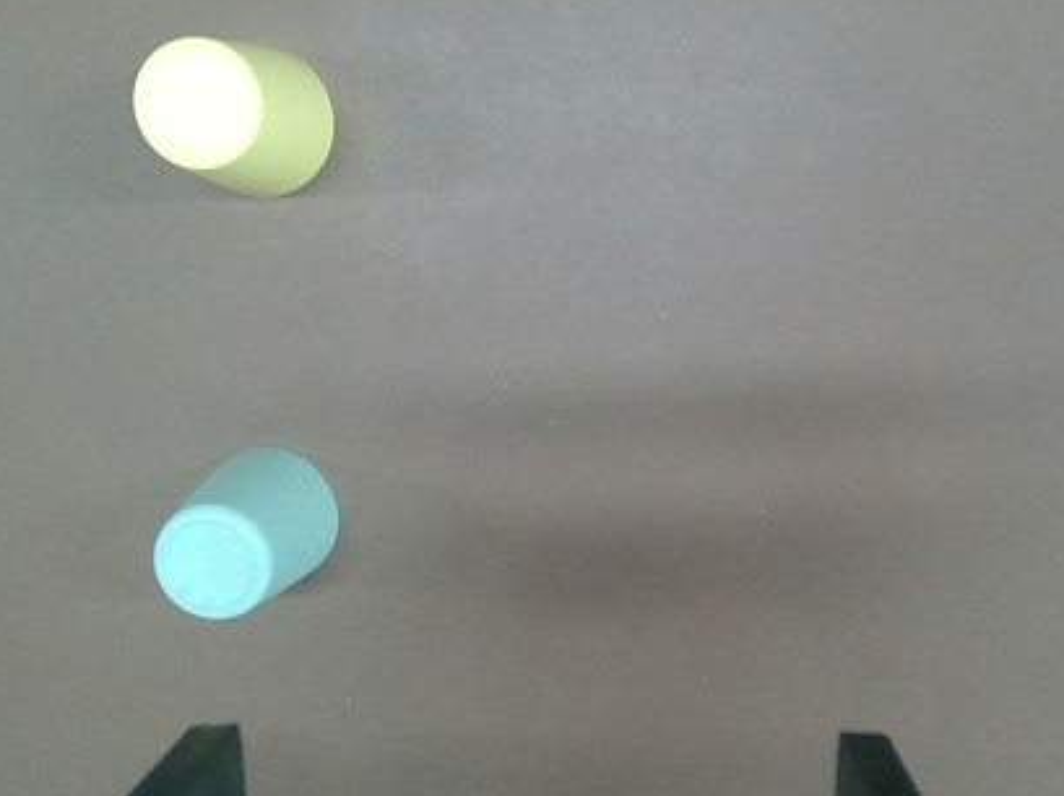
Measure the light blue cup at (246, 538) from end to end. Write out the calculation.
True size: about 9.8 cm
Endpoints: (179, 606), (315, 469)
Size in the image = sqrt((315 - 179)^2 + (606 - 469)^2) = 193 px
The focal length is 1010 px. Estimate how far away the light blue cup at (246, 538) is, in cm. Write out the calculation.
Distance from the camera = focal length * true size / size in the image = 1010 * 9.8 / 193 = 51.3 cm
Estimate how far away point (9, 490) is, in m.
0.549
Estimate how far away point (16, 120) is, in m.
0.519
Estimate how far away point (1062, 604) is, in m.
0.558
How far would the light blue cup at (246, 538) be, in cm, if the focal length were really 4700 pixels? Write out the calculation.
Distance from the camera = focal length * true size / size in the image = 4700 * 9.8 / 193 = 238.7 cm
